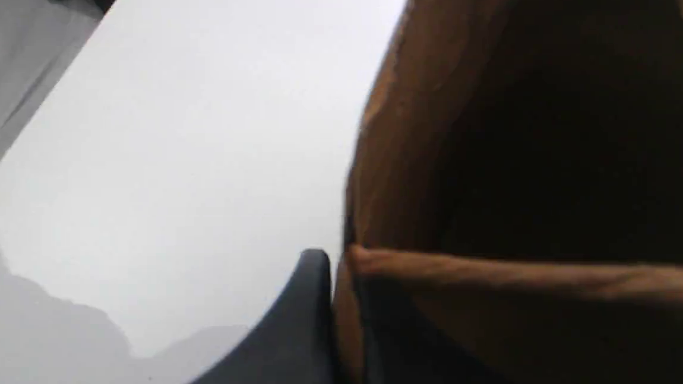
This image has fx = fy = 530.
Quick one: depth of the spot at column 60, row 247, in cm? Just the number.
33.8

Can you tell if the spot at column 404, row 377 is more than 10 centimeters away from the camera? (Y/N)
N.

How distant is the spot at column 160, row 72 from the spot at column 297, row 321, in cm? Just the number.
31.7

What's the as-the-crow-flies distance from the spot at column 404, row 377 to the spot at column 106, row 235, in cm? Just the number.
31.1

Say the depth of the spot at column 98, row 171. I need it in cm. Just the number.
34.7

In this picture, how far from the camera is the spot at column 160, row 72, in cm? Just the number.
36.2

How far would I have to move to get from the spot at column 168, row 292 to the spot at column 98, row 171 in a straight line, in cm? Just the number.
9.4

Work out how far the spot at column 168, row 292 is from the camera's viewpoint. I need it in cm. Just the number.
32.8

